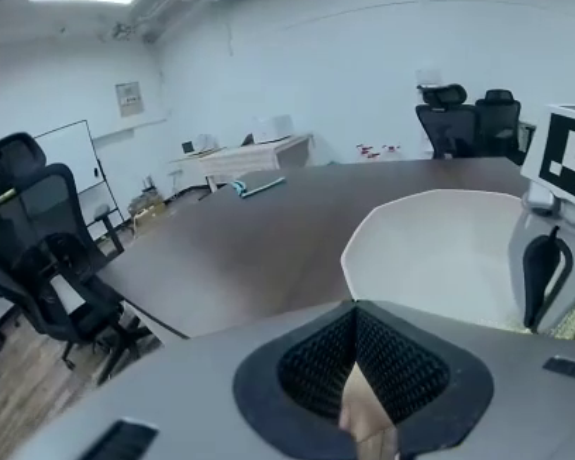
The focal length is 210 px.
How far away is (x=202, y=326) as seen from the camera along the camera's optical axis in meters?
0.328

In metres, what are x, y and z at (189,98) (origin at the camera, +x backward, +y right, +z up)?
(-3.618, -1.978, 2.356)

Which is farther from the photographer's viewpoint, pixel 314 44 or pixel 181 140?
pixel 181 140

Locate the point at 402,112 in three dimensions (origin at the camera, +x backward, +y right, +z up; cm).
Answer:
(-209.2, 134.3, 145.6)

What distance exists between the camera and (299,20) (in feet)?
6.952

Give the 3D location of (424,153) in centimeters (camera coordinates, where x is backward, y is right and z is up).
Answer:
(-217.6, 169.2, 96.5)

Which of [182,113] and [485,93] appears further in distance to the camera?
[182,113]

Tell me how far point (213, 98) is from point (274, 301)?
4.028 meters

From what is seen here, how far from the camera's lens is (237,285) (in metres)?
0.389

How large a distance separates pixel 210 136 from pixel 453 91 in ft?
12.632

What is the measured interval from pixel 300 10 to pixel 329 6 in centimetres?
40.6

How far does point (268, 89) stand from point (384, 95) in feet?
5.532

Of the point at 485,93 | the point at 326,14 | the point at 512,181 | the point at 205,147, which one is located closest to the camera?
the point at 512,181

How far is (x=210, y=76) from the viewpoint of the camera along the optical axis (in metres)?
3.193

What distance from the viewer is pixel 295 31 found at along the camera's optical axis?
222.4 centimetres

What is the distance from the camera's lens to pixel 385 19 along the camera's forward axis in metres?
1.637

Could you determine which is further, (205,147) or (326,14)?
(205,147)

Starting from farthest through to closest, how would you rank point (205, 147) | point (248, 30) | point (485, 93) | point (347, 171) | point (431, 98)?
point (205, 147), point (248, 30), point (485, 93), point (431, 98), point (347, 171)

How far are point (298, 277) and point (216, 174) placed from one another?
97.49 inches

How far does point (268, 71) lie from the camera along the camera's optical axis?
2679 mm

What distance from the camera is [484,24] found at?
41.88 inches

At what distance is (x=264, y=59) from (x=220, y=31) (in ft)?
3.584

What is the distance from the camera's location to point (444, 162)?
623 mm
